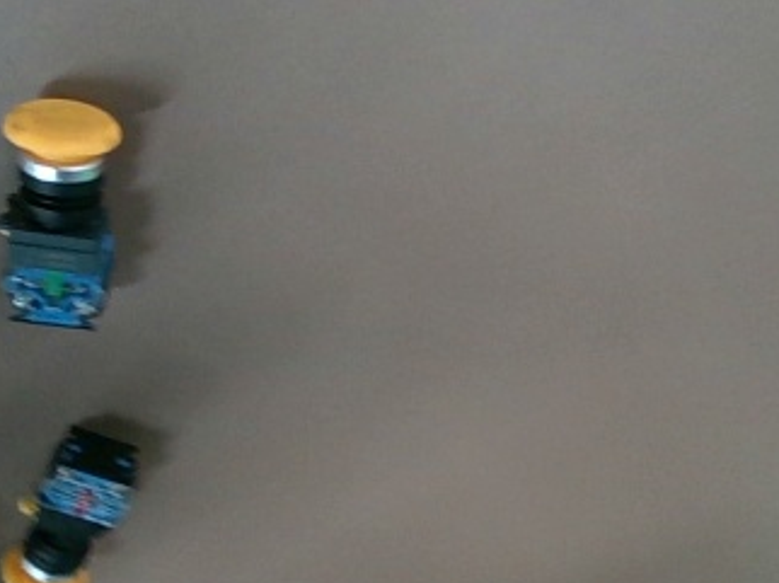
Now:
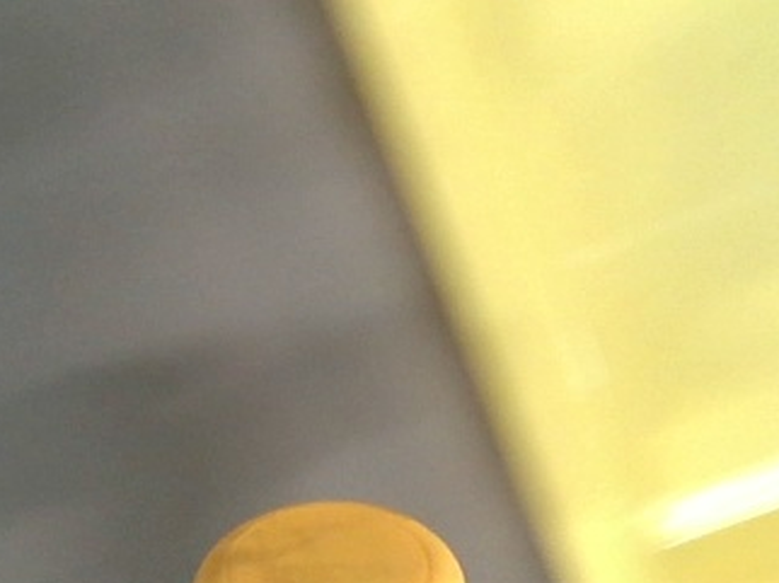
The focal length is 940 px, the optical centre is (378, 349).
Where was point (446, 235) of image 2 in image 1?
out of view
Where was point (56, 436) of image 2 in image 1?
out of view
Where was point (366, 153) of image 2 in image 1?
out of view
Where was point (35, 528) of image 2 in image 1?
[536, 6]
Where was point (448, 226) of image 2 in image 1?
out of view
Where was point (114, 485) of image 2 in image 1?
out of view
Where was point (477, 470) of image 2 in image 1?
out of view
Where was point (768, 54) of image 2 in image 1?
out of view
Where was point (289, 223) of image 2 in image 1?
out of view
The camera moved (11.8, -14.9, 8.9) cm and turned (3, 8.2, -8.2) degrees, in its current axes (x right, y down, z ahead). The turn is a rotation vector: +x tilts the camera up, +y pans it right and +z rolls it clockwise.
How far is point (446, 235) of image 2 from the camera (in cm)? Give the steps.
Same point in image 1: out of view, so can't triangulate
Depth by eye: about 20.1 cm
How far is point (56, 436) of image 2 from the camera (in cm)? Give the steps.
Same point in image 1: out of view, so can't triangulate
Depth by eye: about 24.3 cm
